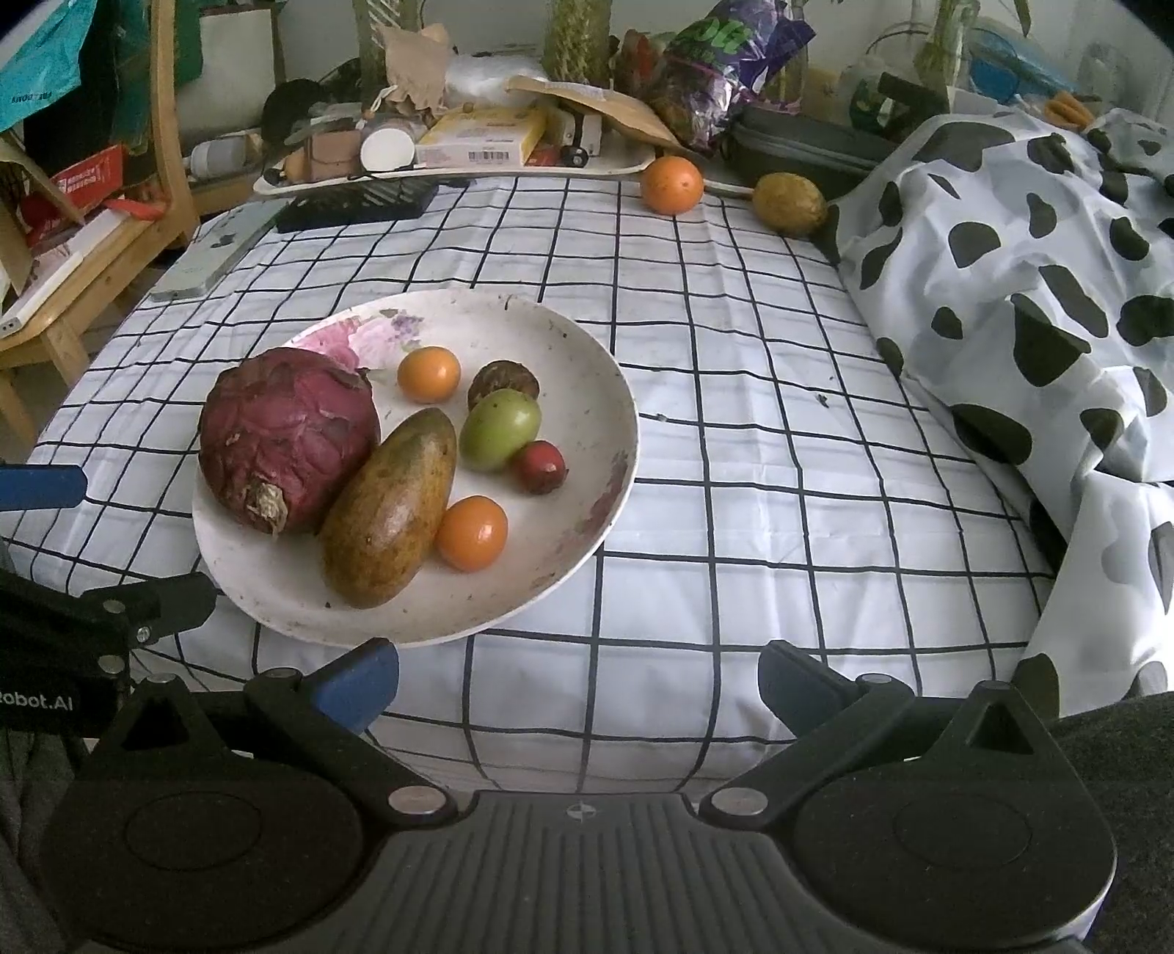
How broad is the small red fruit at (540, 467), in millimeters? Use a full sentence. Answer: A grasp on the small red fruit at (540, 467) requires a jaw opening of about 21 millimeters.
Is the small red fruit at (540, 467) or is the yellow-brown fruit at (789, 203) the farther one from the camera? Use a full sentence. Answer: For the small red fruit at (540, 467) versus the yellow-brown fruit at (789, 203), the deeper object is the yellow-brown fruit.
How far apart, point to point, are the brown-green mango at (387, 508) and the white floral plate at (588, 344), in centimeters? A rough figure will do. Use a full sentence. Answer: The vector from the brown-green mango at (387, 508) to the white floral plate at (588, 344) has a length of 13 centimeters.
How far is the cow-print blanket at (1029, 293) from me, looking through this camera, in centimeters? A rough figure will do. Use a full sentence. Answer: Seen from the camera, the cow-print blanket at (1029, 293) lies at a depth of 25 centimeters.
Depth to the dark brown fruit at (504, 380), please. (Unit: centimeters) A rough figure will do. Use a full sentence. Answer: The distance from the camera to the dark brown fruit at (504, 380) is 25 centimeters.
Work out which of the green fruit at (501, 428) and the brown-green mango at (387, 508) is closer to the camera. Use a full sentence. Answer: In the comparison between the green fruit at (501, 428) and the brown-green mango at (387, 508), the closer to the camera is the brown-green mango.
